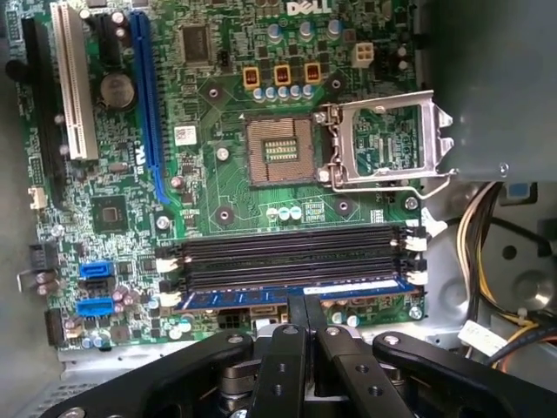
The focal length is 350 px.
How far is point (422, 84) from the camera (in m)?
0.214
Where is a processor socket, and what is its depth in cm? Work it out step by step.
Position in the image: (280, 152)
Endpoints: (278, 117), (282, 182)
Span in pixels = √((282 - 278)² + (182 - 117)²) = 65 px
Actual span ≈ 4.0 cm
Distance from the camera = focal length · actual span / span in pixels = 350 · 4.0 / 65 = 21.5 cm
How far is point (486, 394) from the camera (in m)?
0.081
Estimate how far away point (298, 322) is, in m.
0.137
